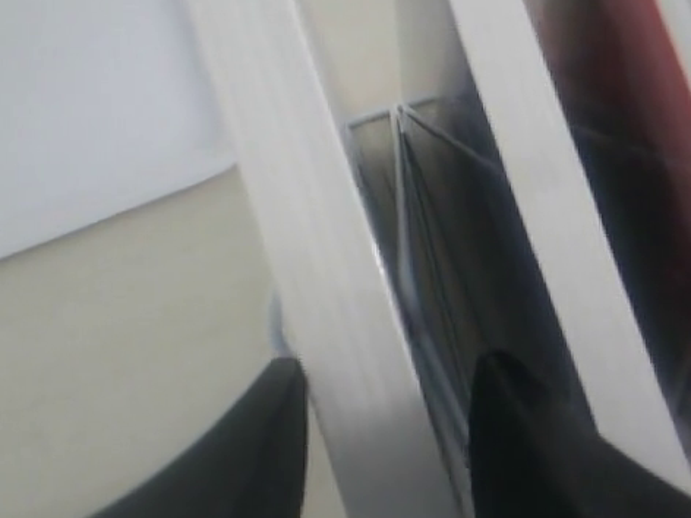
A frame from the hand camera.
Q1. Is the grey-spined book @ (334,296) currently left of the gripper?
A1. yes

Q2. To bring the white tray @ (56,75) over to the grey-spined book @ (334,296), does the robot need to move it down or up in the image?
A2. down

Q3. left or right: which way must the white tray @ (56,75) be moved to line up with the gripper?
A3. right

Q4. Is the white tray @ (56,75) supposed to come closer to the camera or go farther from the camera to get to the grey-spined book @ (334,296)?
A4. closer

